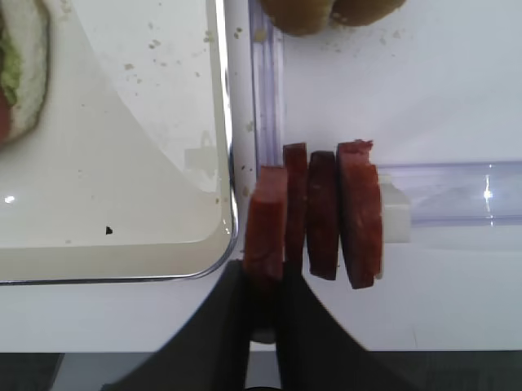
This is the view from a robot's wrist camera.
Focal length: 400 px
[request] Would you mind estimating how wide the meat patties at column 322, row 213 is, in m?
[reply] 0.013 meters.
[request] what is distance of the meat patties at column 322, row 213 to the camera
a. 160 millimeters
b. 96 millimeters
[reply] a. 160 millimeters
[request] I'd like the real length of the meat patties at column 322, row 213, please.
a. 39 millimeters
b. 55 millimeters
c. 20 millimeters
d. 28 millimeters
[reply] b. 55 millimeters
